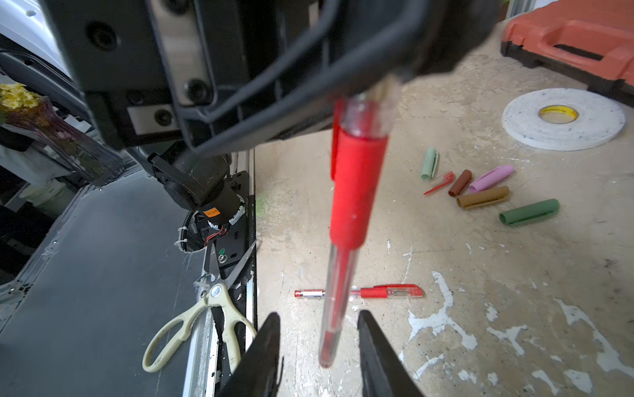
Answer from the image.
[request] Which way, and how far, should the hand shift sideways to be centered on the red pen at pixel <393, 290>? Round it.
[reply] right: 9 cm
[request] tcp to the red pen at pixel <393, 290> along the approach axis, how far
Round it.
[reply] about 11 cm
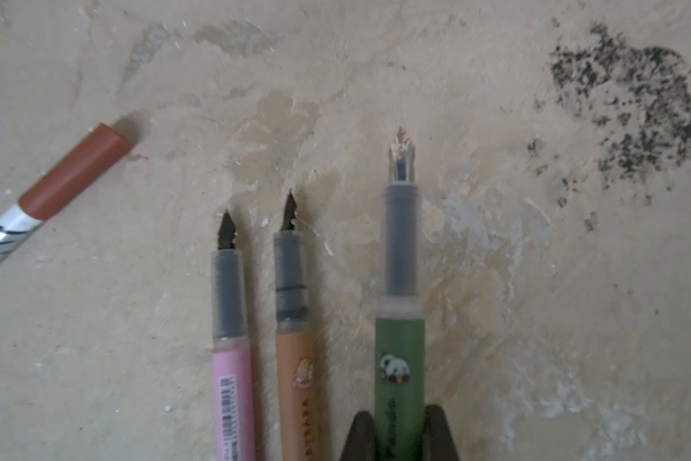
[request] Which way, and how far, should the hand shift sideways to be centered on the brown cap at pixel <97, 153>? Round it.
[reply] left: 10 cm
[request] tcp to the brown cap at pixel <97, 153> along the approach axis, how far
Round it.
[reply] about 7 cm
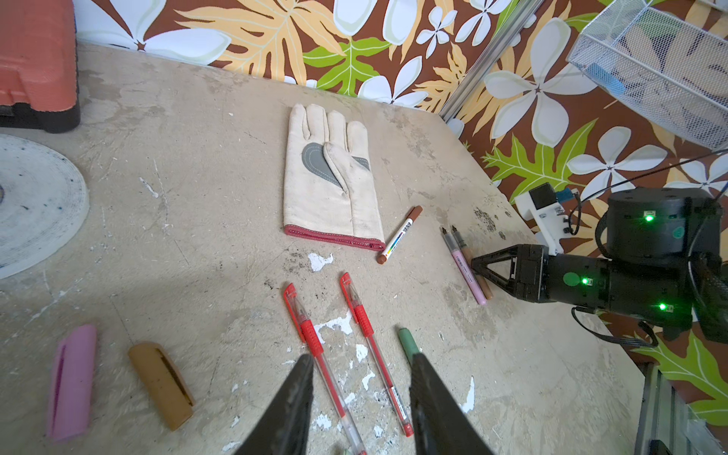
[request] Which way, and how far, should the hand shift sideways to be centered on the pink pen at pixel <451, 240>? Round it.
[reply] right: 15 cm
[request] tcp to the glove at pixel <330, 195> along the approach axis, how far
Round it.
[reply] about 25 cm
